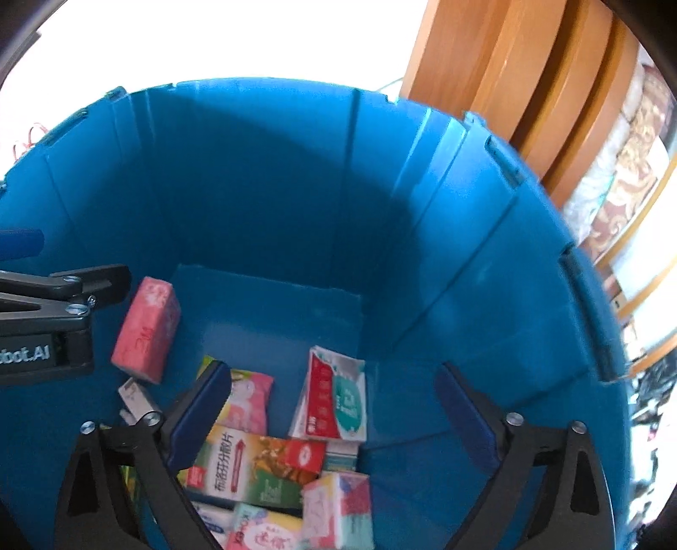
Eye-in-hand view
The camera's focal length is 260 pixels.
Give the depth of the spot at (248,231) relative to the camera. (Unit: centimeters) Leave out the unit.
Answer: 28.8
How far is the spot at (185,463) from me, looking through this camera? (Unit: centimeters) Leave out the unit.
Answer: 6.0
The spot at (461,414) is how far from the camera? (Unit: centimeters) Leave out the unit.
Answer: 8.3
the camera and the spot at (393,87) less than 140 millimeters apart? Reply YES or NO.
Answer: NO.
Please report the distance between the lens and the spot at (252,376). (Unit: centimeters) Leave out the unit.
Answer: 27.6
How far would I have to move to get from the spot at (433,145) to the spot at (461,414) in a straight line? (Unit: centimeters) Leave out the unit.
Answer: 19.5
